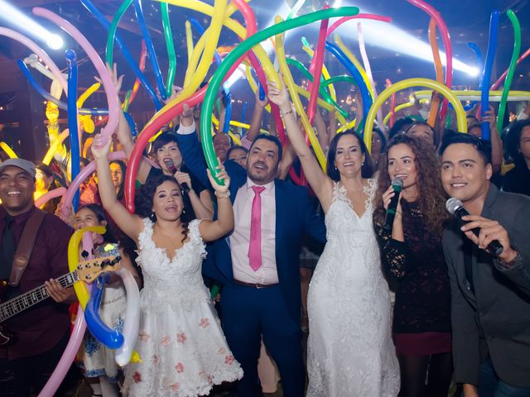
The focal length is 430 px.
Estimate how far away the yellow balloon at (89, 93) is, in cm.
484.8
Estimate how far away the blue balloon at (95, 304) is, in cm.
216.6
